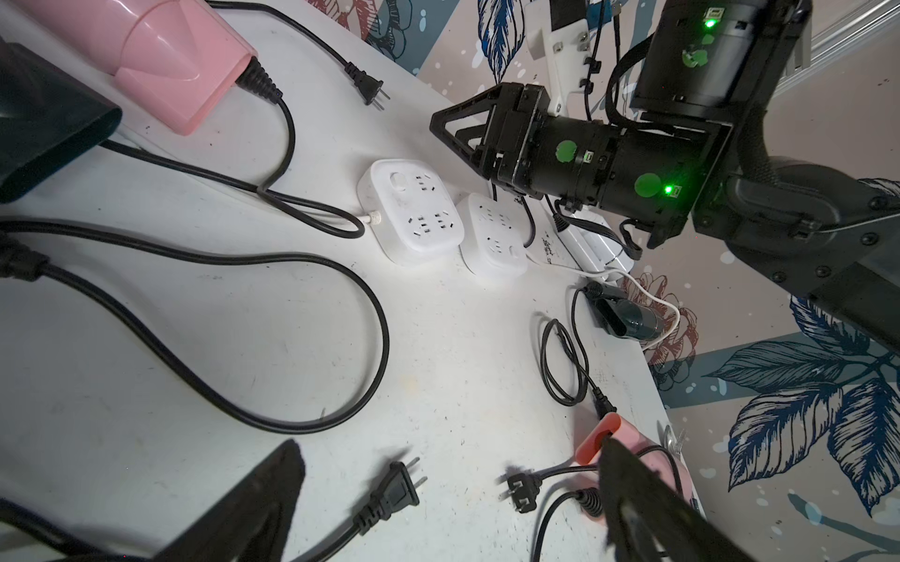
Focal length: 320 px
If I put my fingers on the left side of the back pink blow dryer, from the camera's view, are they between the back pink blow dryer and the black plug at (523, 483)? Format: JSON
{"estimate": "no"}

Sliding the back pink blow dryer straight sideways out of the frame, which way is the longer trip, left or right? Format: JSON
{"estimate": "right"}

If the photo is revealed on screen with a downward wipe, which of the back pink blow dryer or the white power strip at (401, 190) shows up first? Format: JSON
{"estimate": "the back pink blow dryer"}

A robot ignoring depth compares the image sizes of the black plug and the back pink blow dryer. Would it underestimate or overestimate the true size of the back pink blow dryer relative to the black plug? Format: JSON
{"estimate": "overestimate"}

